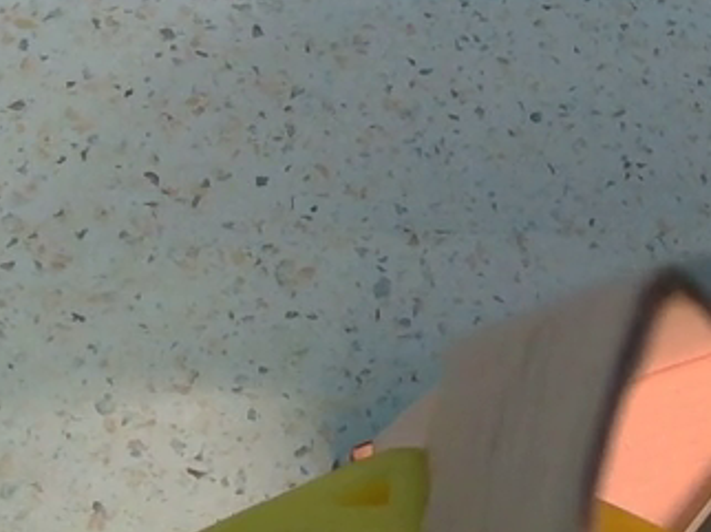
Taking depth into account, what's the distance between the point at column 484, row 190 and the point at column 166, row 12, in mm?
They're about 93mm apart.
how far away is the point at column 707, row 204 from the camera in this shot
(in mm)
It's roughly 226mm from the lens.
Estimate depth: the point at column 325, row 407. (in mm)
It's roughly 202mm from the lens.
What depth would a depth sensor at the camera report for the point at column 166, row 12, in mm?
Somewhere near 217mm.
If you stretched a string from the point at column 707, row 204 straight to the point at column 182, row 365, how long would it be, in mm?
My estimate is 142mm.
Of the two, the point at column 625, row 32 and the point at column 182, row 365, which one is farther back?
That's the point at column 625, row 32.
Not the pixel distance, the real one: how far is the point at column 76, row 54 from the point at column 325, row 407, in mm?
About 105mm apart.
